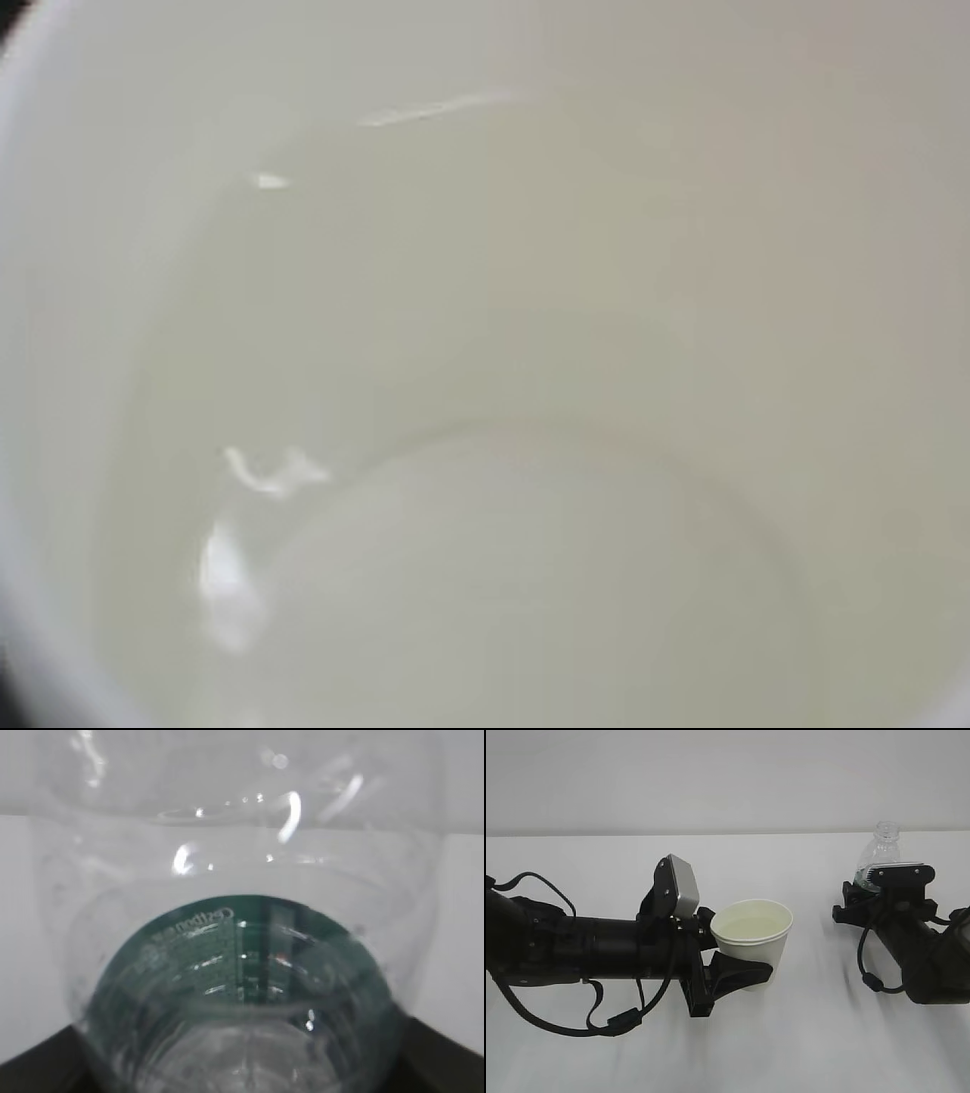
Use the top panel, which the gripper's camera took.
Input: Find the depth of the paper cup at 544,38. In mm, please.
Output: 114 millimetres
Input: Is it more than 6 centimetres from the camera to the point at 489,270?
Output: Yes
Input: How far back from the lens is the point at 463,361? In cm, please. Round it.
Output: 13 centimetres
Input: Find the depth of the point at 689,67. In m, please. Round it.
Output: 0.11 metres
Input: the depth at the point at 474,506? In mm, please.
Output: 130 millimetres
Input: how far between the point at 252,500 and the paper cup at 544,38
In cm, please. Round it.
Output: 5 centimetres
